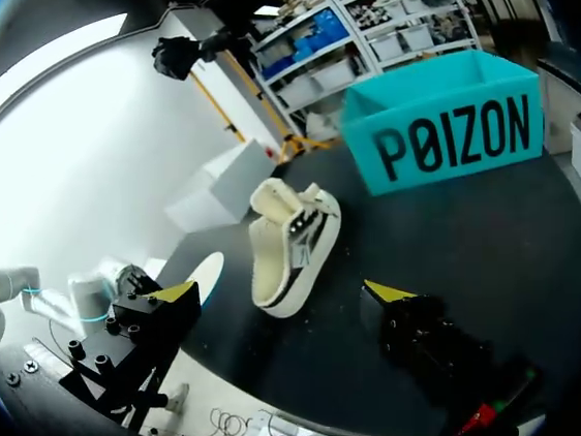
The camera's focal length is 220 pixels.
If a crop mistakenly cut the teal shoebox at (x=441, y=118) out of the photo, which half was removed, right or left?
Answer:
right
Measuring horizontal pixel position from the image's left edge, is the shoe at (x=297, y=227) farther from that edge than the teal shoebox at (x=441, y=118)?
Answer:
no
